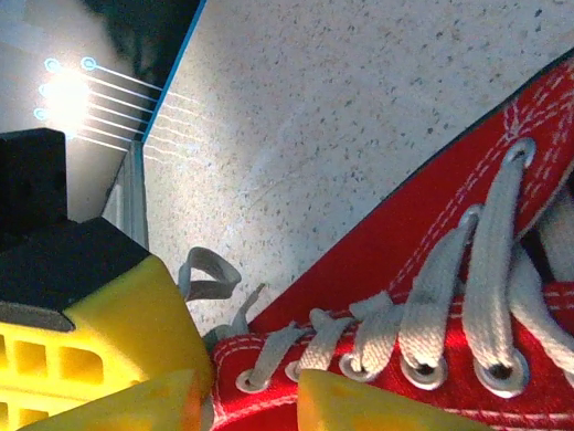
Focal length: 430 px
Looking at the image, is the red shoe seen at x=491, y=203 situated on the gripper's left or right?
right
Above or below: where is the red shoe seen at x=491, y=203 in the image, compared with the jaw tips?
above
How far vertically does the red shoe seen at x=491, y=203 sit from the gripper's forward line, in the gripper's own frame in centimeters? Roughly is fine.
4 up
